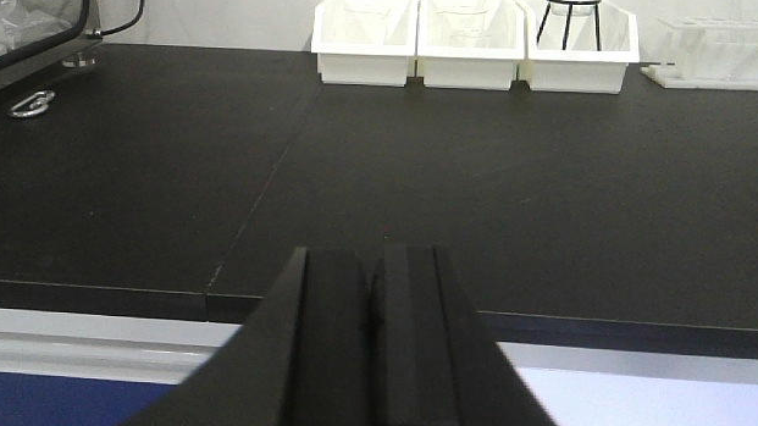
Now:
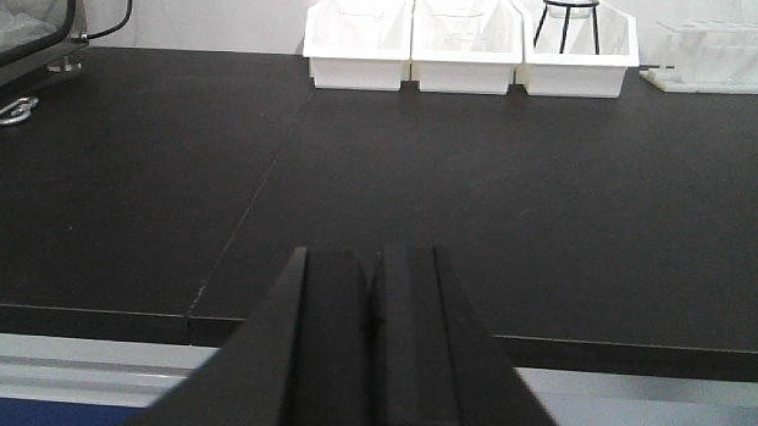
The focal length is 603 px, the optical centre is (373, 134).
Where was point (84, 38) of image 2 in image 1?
[98, 34]
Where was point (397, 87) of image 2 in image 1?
[403, 82]
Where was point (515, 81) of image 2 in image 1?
[518, 76]
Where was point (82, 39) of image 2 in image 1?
[96, 36]
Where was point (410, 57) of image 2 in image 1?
[416, 54]
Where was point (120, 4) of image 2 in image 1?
[132, 1]
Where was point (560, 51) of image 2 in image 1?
[563, 48]
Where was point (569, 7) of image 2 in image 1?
[571, 5]
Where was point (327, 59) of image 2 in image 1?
[335, 55]
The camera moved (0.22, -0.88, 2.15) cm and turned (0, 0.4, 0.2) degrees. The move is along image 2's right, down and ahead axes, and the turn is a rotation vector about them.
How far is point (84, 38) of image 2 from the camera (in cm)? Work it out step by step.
Same point in image 1: (98, 34)
Lens distortion: small
Corrected for the turn = (98, 34) rotated by (0, -0.4, -0.2) degrees = (93, 35)
Parallax in x = 93 − 84 = 9 px, too small to triangulate
Estimated depth ≈ 98.9 cm
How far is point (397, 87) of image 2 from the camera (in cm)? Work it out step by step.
Same point in image 1: (403, 82)
Lens distortion: small
Corrected for the turn = (403, 82) rotated by (0, -0.4, -0.2) degrees = (399, 82)
Parallax in y = 82 − 87 = -5 px, too small to triangulate
Estimated depth ≈ 88.6 cm
